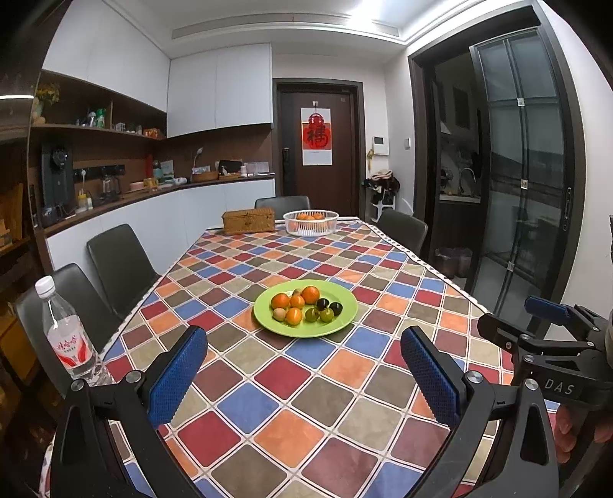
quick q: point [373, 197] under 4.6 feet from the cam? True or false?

false

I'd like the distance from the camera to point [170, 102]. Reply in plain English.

5.2 feet or so.

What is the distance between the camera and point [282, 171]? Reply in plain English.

8.0 feet or so.

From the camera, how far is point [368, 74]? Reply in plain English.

Looks like 6.5 feet.

